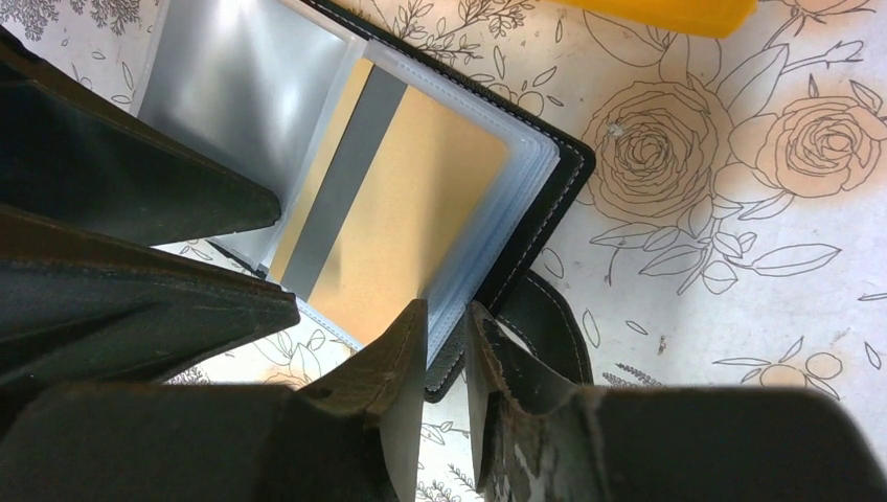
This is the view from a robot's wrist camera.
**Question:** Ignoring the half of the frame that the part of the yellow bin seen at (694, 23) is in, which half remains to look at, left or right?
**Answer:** Left.

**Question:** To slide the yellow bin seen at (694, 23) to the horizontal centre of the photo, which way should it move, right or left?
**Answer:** Left.

